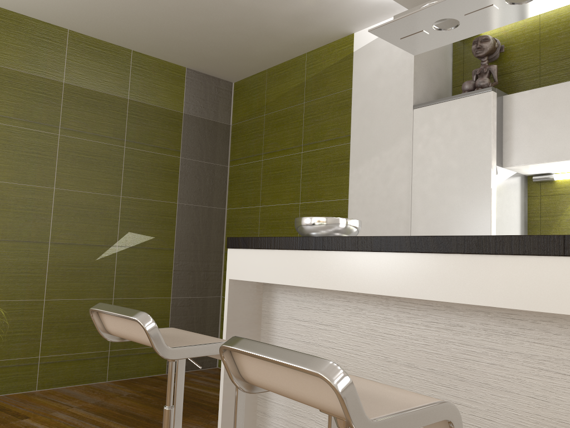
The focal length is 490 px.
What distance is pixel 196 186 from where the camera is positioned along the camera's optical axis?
15.0 ft

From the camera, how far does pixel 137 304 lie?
4.15m

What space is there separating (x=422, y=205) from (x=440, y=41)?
125cm

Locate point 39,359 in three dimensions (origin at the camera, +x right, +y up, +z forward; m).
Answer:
(-1.81, -1.07, 3.64)

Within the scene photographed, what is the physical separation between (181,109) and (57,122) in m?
1.10

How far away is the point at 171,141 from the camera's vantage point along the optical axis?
14.5 feet

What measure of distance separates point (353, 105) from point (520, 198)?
1325 mm

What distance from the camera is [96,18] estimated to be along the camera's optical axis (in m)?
3.66

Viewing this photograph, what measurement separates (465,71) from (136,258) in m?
2.96

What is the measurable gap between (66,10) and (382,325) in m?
3.20

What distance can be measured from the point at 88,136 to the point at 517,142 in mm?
3109

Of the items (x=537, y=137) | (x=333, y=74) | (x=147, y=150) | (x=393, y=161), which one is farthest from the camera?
(x=147, y=150)

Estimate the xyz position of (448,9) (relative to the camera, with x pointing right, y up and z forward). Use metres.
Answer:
(0.61, 0.75, 1.82)

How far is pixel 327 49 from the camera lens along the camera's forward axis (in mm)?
3913

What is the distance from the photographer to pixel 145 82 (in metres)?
4.27

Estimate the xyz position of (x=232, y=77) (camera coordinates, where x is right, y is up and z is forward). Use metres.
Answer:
(-0.50, 1.31, 4.73)

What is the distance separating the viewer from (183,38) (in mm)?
3924

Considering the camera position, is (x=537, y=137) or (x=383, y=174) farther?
(x=383, y=174)

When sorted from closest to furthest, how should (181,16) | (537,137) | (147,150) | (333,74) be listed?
(537,137), (181,16), (333,74), (147,150)

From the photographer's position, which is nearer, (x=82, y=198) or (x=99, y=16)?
(x=99, y=16)

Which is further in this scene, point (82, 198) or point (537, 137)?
point (82, 198)

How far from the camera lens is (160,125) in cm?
435

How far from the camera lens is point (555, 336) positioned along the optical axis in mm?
1411
